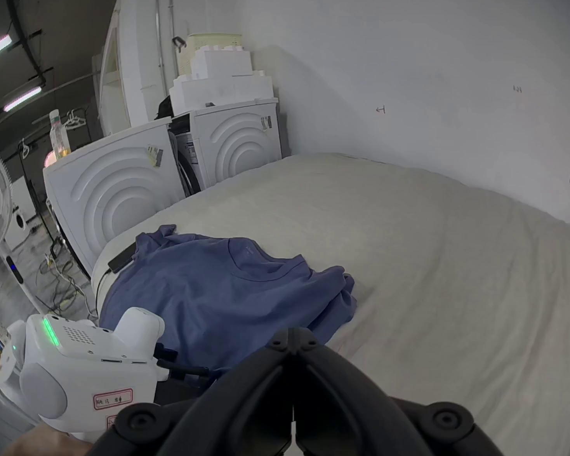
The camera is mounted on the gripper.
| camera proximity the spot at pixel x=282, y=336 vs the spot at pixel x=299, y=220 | spot at pixel x=282, y=336 |
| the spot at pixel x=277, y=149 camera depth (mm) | 1301 |
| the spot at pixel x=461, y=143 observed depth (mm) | 707 |
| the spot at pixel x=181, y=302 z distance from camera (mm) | 353 |
